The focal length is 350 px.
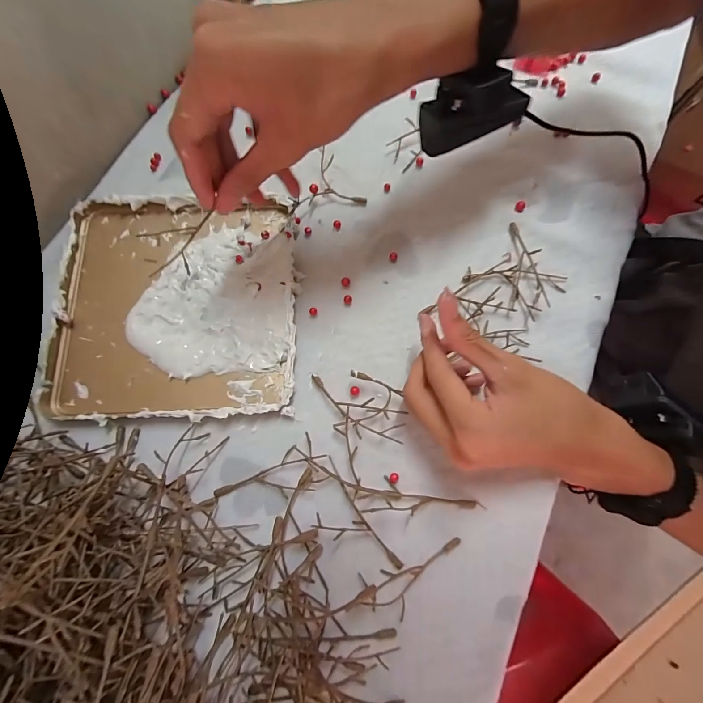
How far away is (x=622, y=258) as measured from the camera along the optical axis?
0.29 m

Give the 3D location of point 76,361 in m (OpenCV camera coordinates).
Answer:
(-0.218, 0.008, 0.275)

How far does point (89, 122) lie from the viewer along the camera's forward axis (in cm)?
30.3

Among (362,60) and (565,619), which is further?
(565,619)

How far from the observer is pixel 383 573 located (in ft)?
0.76

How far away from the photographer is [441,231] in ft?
1.01

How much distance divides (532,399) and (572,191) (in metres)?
0.22

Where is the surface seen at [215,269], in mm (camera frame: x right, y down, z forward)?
(-114, -69, 292)

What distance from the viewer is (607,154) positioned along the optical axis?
317mm

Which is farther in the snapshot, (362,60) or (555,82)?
(555,82)

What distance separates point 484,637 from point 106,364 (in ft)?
1.08

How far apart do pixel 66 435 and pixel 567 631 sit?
621mm

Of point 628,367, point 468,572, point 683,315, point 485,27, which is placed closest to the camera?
point 485,27

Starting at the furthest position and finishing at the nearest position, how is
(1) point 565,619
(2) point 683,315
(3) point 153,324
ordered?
(1) point 565,619, (2) point 683,315, (3) point 153,324

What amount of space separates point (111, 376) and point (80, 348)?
3.7cm

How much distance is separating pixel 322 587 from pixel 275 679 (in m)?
0.05

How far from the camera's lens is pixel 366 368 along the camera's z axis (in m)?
0.27

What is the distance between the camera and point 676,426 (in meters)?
0.23

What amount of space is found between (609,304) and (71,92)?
18.47 inches

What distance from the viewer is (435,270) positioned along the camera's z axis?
29.6 centimetres

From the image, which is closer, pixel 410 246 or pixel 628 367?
pixel 410 246

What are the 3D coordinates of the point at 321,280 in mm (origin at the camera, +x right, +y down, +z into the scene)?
(-25, -60, 292)

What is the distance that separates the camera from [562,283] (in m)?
0.29
